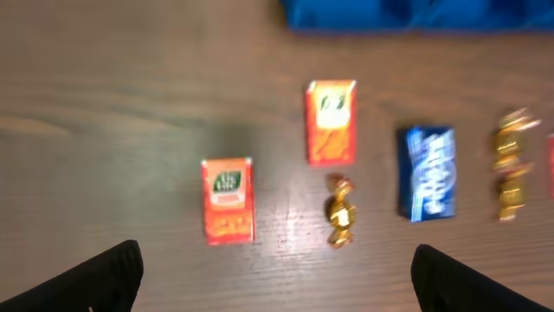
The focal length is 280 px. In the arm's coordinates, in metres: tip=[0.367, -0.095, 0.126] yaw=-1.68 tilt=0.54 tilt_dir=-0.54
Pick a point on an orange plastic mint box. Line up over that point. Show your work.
Orange plastic mint box: pixel (226, 172)
Where the gripper would land: (242, 206)
Gap right in the image: about -0.013 m
Gap up in the image: about 0.026 m
Image right, in the arm's axes = (cos(yaw), sin(yaw)) = (cos(-1.68), sin(-1.68)) = (-0.109, -0.994)
Image up, in the arm's axes = (-sin(yaw), cos(yaw)) = (0.994, -0.109)
Move = gap right * image right + gap up * image up = -0.013 * (-0.109, -0.994) + 0.026 * (0.994, -0.109) = (0.027, 0.010) m
New position = tip + move = (0.367, -0.095) + (0.027, 0.010) = (0.394, -0.085) m
Length of the move = sqrt(0.027^2 + 0.010^2) = 0.029 m
Lined up before moving (within 0.02 m)? 0.029 >= 0.02, so no
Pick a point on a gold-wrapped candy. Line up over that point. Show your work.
Gold-wrapped candy: pixel (341, 213)
Where the gripper would land: (242, 206)
Gap right in the image: about 0.081 m
Gap up in the image: about -0.007 m
Image right, in the arm's axes = (cos(yaw), sin(yaw)) = (cos(-1.68), sin(-1.68)) = (-0.109, -0.994)
Image up, in the arm's axes = (-sin(yaw), cos(yaw)) = (0.994, -0.109)
Move = gap right * image right + gap up * image up = 0.081 * (-0.109, -0.994) + (-0.007) * (0.994, -0.109) = (-0.016, -0.080) m
New position = tip + move = (0.367, -0.095) + (-0.016, -0.080) = (0.351, -0.175) m
Length of the move = sqrt((-0.016)^2 + (-0.080)^2) = 0.082 m
Lined up before moving (within 0.02 m)? 0.082 >= 0.02, so no
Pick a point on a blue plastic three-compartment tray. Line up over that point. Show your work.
Blue plastic three-compartment tray: pixel (322, 16)
Where the gripper would land: (242, 206)
Gap right in the image: about 0.056 m
Gap up in the image: about 0.145 m
Image right, in the arm's axes = (cos(yaw), sin(yaw)) = (cos(-1.68), sin(-1.68)) = (-0.109, -0.994)
Image up, in the arm's axes = (-sin(yaw), cos(yaw)) = (0.994, -0.109)
Move = gap right * image right + gap up * image up = 0.056 * (-0.109, -0.994) + 0.145 * (0.994, -0.109) = (0.138, -0.071) m
New position = tip + move = (0.367, -0.095) + (0.138, -0.071) = (0.505, -0.166) m
Length of the move = sqrt(0.138^2 + (-0.071)^2) = 0.155 m
Lined up before moving (within 0.02 m)? 0.155 >= 0.02, so no
